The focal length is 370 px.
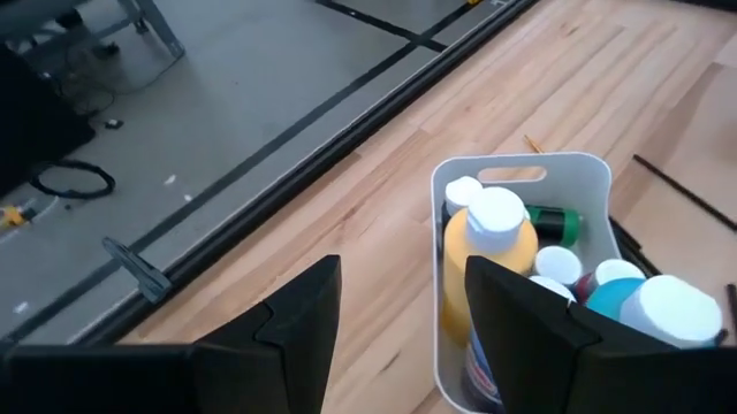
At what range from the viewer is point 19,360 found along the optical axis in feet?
0.115

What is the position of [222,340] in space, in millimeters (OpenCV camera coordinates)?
(-24, 21, 61)

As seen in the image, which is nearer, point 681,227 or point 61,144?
point 681,227

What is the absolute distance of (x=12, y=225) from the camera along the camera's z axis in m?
1.679

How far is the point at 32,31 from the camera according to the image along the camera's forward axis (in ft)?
6.099

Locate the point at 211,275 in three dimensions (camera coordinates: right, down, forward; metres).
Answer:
(-0.165, 0.067, 0.381)

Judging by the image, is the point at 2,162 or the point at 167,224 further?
the point at 2,162

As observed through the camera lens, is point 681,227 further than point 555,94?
No

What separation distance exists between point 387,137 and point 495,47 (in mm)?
225

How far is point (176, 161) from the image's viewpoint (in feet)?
5.821

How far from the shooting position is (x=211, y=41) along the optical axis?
2.410m

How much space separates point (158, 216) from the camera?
158.5cm

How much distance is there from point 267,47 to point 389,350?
2.347 metres

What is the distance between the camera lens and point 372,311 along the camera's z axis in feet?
1.096

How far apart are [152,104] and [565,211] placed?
7.676ft

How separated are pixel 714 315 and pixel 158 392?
0.184 meters

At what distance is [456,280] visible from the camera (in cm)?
20.7
